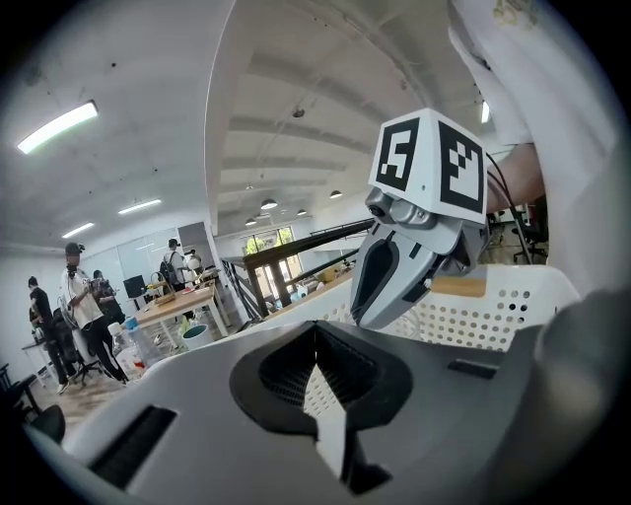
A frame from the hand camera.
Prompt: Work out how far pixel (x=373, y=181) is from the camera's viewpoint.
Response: Roughly 12.8cm.

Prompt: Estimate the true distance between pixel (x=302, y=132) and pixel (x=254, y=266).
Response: It's about 403.2cm.

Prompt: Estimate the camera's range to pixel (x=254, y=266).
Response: Roughly 79.1cm from the viewpoint.

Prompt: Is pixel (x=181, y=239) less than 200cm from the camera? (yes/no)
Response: No

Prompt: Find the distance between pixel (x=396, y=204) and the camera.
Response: Depth: 11.1cm.

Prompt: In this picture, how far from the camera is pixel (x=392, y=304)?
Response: It's 11.0cm away.

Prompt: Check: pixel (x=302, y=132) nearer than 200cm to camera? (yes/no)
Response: No

